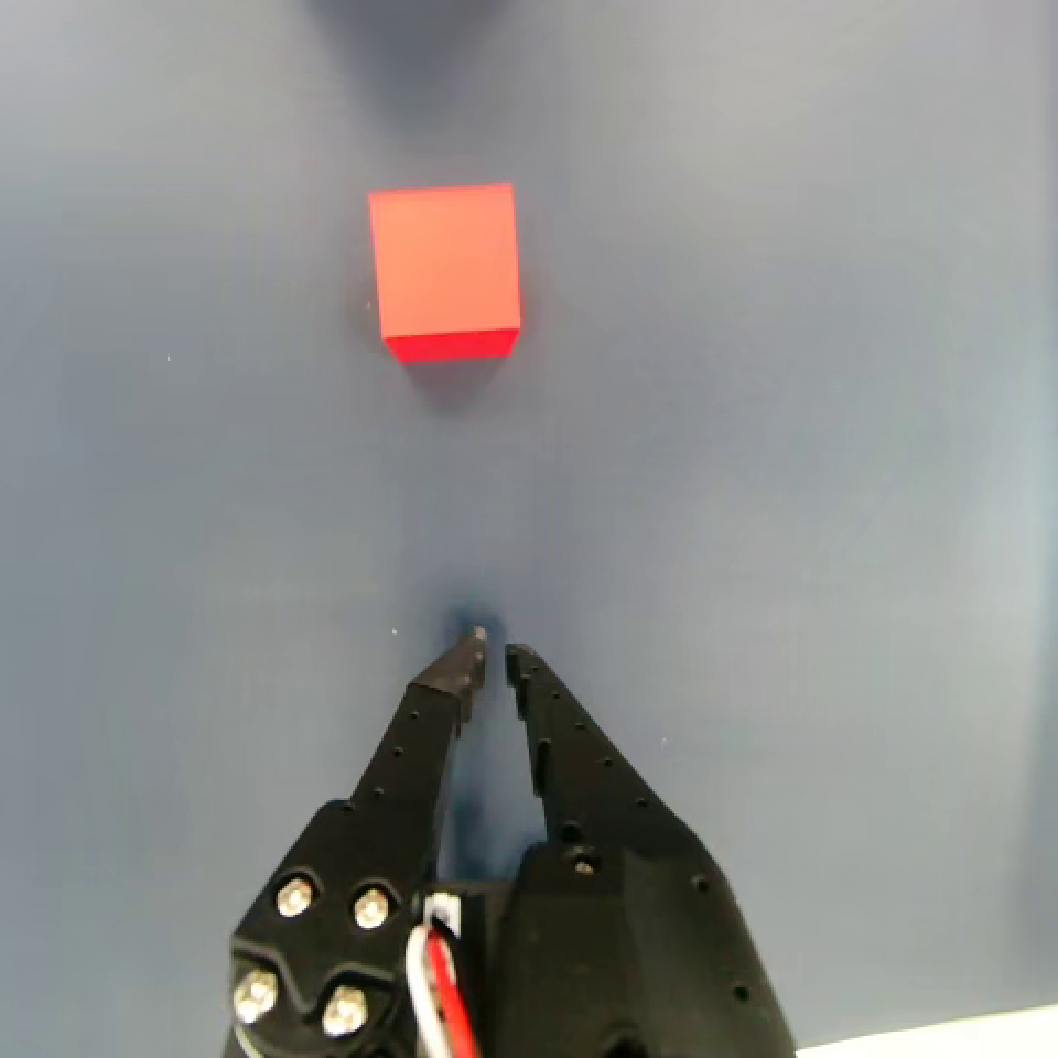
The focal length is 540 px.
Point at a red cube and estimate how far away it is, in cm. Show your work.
Position in the image: (444, 265)
Edge pixels: (375, 278), (518, 268)
Size in the image = sqrt((518 - 375)^2 + (278 - 268)^2) = 143 px
True size ≈ 3.1 cm
Distance from the camera = focal length * true size / size in the image = 540 * 3.1 / 143 = 11.7 cm
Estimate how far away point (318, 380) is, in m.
0.15
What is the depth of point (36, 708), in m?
0.16
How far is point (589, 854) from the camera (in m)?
0.08
